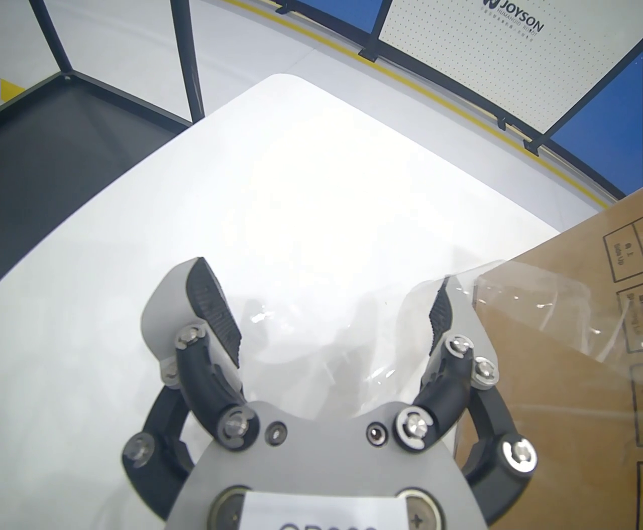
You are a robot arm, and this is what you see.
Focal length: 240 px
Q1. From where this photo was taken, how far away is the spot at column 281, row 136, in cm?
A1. 24.2

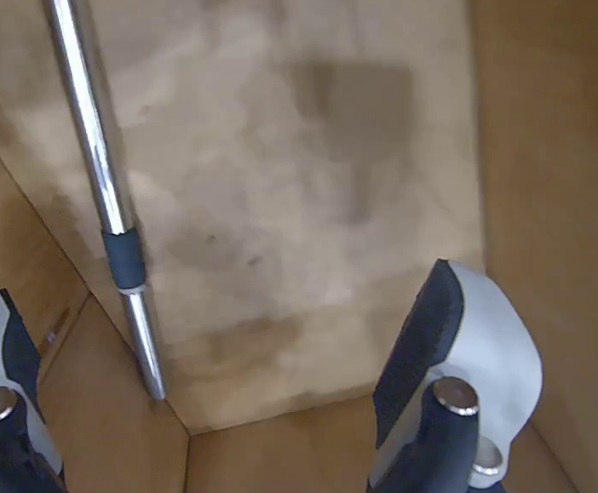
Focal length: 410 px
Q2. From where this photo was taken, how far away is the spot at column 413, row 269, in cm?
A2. 25.2

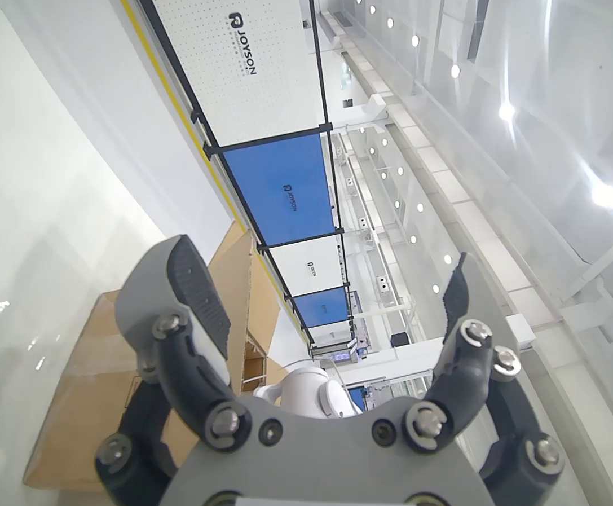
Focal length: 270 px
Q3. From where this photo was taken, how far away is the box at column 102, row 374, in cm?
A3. 35.1

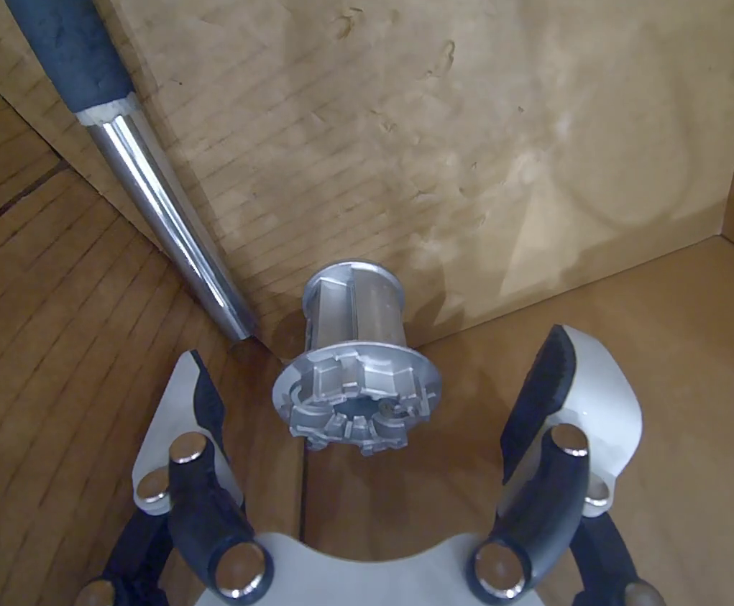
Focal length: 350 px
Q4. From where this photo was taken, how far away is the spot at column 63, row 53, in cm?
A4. 8.8

